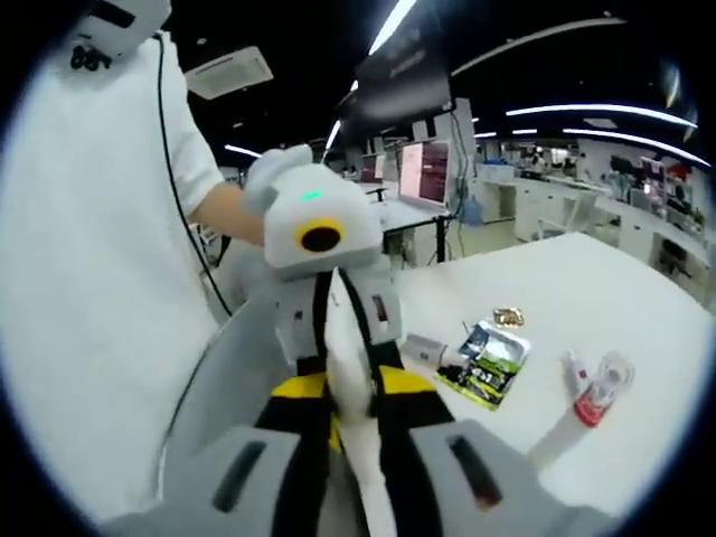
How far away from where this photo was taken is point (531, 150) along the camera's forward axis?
3.420m

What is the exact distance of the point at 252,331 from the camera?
262 millimetres

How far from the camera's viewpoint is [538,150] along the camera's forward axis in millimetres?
3272

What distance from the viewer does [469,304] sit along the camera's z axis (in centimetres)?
45.9

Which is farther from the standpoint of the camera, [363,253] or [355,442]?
[363,253]

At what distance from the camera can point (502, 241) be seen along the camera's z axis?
2.521 meters

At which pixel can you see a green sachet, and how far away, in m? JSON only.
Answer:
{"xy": [492, 358], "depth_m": 0.307}

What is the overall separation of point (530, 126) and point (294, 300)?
582.7 centimetres

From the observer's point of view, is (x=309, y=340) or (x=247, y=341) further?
(x=247, y=341)

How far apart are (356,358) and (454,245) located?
9.254ft

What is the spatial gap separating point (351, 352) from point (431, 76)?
25.18 inches

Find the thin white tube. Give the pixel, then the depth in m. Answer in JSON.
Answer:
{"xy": [354, 364], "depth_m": 0.100}

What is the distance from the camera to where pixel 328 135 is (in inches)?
173.19

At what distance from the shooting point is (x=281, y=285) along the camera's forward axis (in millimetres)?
166

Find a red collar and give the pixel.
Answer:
(590, 411)

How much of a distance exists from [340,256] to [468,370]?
0.288m

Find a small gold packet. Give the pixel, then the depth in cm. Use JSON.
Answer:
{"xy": [509, 317], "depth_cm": 38.9}

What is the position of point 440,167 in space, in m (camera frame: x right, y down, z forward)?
(0.262, -0.310, 0.649)

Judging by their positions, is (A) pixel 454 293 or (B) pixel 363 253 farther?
(A) pixel 454 293

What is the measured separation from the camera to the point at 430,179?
27.94 inches

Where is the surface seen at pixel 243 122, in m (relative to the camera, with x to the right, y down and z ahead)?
(-2.425, -3.125, 3.938)
